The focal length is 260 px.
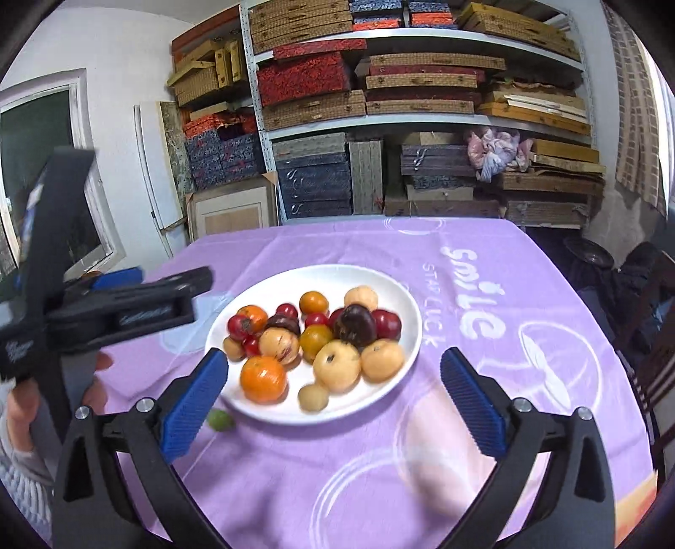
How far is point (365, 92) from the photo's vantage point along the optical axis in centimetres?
101.2

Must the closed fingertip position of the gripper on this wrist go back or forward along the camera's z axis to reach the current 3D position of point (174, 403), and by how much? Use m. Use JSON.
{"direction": "back", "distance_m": 0.061}

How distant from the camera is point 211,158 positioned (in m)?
1.392

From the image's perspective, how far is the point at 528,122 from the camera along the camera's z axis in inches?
32.63

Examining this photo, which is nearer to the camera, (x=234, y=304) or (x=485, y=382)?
(x=485, y=382)

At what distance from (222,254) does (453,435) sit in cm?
60.7

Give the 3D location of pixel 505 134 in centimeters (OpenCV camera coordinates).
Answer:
(84.9, -70.7, 92.1)

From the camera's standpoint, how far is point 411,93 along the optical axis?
0.966 meters

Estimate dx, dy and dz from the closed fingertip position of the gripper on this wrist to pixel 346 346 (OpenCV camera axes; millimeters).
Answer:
(12, 28, 109)

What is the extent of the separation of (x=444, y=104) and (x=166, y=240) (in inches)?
67.39

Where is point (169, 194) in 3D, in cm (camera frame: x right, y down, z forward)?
(-102.1, -52.4, 133.1)

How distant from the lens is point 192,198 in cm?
142.2

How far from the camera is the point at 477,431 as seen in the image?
0.069m

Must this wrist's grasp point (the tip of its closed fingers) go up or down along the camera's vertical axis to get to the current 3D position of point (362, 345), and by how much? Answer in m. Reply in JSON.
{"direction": "down", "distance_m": 0.030}

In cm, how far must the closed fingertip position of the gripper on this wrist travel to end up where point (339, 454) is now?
13.1

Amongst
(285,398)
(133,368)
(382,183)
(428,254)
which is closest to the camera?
(285,398)

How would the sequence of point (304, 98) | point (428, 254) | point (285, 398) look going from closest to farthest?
point (285, 398), point (428, 254), point (304, 98)

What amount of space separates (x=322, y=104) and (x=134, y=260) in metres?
1.297

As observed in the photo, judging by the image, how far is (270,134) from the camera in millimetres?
1207

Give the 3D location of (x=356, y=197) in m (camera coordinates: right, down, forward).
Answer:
(0.124, -0.431, 1.331)

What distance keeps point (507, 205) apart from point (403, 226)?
851 millimetres

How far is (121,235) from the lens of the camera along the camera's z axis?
1052 mm

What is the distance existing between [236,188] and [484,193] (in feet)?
4.437

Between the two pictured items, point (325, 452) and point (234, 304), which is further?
point (234, 304)

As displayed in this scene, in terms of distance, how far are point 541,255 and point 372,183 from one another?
100.9 centimetres

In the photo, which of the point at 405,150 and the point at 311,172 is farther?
the point at 311,172

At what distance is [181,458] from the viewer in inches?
7.17
